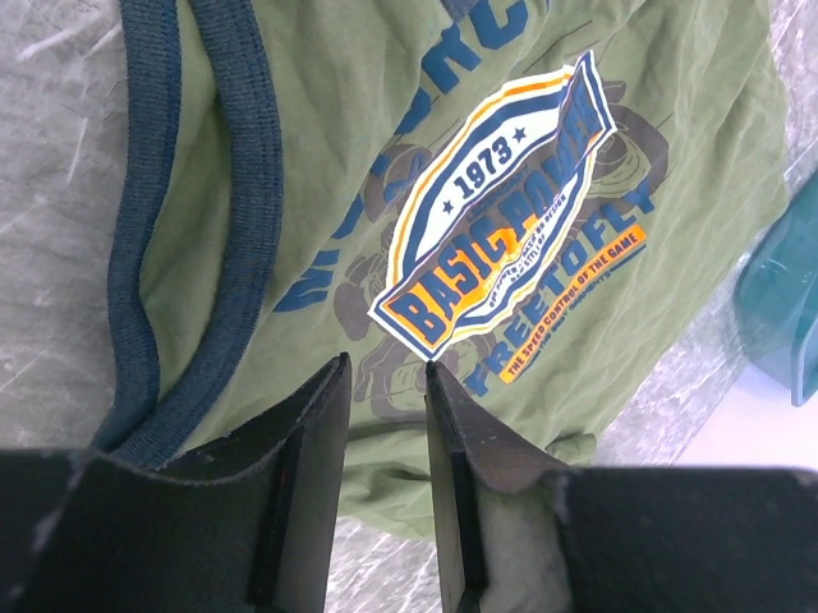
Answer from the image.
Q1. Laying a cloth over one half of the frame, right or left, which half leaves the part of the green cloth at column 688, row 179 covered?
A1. right

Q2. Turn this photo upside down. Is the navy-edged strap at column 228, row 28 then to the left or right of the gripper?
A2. right

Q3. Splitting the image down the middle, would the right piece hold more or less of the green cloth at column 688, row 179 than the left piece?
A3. more

